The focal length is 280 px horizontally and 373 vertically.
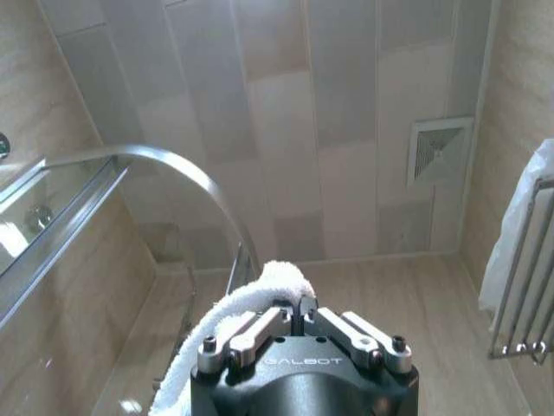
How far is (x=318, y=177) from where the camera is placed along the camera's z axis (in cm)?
146.6

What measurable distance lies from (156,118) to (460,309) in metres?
1.659

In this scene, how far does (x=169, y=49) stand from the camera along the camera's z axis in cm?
125.7

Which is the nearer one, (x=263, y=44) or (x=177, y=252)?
(x=263, y=44)

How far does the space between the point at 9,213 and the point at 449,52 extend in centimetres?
178.8

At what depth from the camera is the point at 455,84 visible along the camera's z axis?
47.32 inches

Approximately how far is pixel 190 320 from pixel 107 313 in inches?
16.91

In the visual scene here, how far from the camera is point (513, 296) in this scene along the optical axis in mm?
828

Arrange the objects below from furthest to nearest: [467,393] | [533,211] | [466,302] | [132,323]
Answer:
[132,323], [466,302], [467,393], [533,211]

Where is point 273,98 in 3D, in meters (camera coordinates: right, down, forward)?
(-0.042, -0.410, 1.310)

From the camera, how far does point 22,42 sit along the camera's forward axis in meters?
1.149

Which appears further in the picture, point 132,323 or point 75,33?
point 132,323

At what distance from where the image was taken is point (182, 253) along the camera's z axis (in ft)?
4.747

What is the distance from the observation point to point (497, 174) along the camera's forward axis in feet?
3.804

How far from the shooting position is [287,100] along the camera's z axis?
1.309 metres

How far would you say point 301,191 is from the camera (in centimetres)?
151.4

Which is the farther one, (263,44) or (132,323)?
(132,323)

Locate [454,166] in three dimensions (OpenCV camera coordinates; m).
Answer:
(0.832, -0.179, 1.362)

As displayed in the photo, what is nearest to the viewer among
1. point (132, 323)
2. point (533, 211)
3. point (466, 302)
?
point (533, 211)

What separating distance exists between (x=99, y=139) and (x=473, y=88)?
182.1 centimetres

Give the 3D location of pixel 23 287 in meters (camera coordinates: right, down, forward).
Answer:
(-0.651, 0.133, 0.697)

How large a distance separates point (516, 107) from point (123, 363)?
1.992m

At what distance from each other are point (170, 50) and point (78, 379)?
1.210 m
